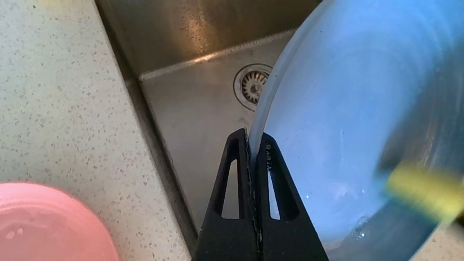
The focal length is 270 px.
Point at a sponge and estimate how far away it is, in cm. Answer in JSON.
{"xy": [425, 192], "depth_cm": 19.6}
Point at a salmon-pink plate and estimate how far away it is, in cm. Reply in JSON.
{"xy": [33, 237], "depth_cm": 24.9}
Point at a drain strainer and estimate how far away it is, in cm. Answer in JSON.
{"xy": [251, 83], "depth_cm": 59.1}
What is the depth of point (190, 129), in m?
0.535
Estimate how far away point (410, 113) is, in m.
0.186
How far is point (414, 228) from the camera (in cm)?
19.4
